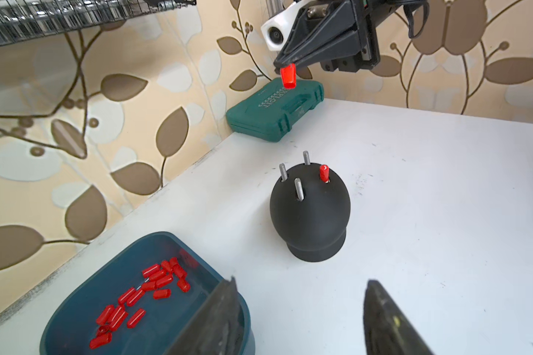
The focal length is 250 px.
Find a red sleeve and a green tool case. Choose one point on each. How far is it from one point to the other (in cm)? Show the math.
Red sleeve: pixel (324, 173), depth ≈ 32.2 cm
Green tool case: pixel (272, 112), depth ≈ 63.8 cm
Gap across the image ≈ 15.9 cm
Depth gap = 63.8 - 32.2 = 31.6 cm
Total distance = √(gap across the image² + depth gap²) = √(15.9² + 31.6²) = 35.4 cm
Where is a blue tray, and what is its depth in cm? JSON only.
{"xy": [61, 322], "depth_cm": 29.9}
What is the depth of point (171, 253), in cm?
38.3
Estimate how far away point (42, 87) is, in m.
0.400
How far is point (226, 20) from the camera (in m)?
0.651
